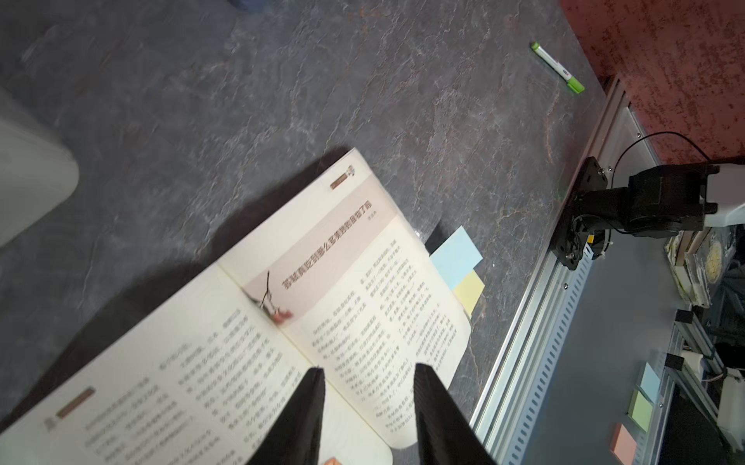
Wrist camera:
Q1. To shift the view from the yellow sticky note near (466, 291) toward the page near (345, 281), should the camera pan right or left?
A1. left

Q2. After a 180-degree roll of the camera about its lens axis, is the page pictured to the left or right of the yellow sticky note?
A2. right

